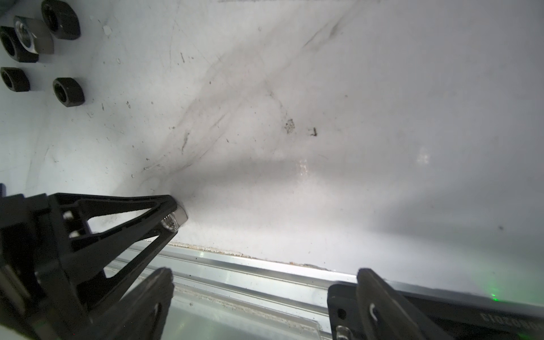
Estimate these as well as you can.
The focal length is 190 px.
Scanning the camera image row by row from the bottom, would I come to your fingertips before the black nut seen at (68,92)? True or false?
True

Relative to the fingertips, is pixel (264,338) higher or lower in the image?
Lower

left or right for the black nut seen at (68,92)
left

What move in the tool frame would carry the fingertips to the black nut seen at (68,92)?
17.2 cm to the left, 7.1 cm up, 11.1 cm forward

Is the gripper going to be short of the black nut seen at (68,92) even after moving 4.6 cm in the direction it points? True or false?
True

